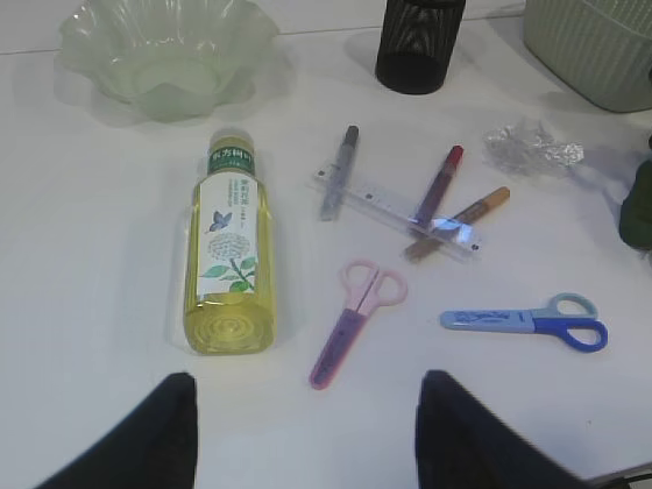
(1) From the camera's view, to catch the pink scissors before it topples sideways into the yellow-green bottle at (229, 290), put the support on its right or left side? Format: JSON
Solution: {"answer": "left"}
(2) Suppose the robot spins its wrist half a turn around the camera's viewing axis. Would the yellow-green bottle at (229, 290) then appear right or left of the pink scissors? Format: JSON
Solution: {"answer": "right"}
